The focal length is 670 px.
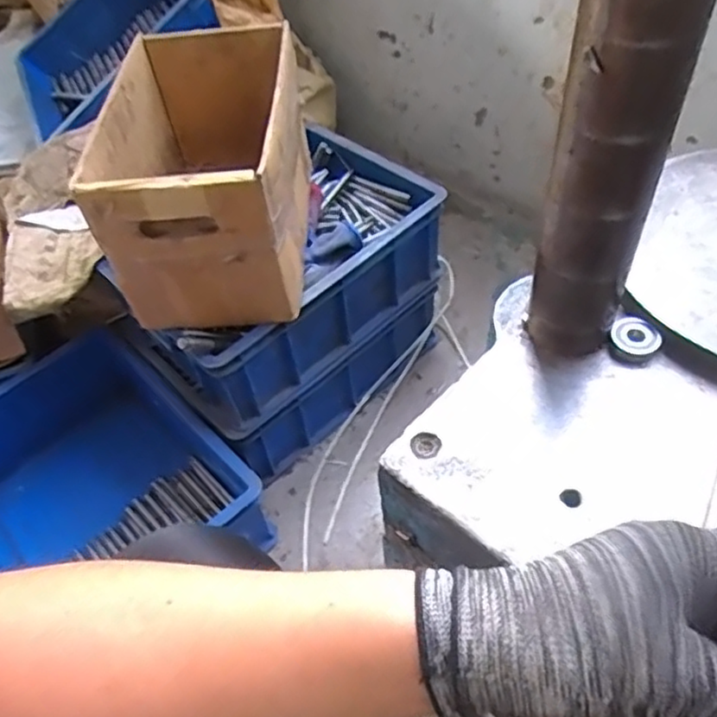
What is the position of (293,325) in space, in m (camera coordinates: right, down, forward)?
(-0.077, -0.039, 0.795)

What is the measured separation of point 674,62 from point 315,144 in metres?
0.704

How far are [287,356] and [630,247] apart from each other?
48.1 cm

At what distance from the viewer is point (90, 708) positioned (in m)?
0.273

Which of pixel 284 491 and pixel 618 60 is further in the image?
pixel 284 491

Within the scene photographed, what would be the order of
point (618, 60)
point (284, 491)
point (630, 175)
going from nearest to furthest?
point (618, 60) < point (630, 175) < point (284, 491)

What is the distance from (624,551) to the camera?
10.36 inches

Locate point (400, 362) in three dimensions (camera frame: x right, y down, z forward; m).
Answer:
(0.063, 0.006, 1.010)

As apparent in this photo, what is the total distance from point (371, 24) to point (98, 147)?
749mm

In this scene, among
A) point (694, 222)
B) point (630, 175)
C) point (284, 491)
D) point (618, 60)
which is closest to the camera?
point (618, 60)

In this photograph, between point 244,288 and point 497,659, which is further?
point 244,288

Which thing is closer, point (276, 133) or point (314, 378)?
point (276, 133)

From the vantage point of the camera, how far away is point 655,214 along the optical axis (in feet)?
1.843

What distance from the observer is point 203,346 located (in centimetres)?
73.9

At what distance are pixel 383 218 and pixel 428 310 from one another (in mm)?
158

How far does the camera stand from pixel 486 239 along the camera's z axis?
1.275m

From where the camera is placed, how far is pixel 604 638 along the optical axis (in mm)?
242

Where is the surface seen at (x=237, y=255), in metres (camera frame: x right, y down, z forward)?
(-0.125, -0.106, 0.690)

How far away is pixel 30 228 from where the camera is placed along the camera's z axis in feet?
3.029

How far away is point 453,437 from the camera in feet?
1.551

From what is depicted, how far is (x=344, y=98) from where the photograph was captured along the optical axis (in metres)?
1.358

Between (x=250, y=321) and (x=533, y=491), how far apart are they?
16.78 inches

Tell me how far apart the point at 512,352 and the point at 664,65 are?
23.0cm
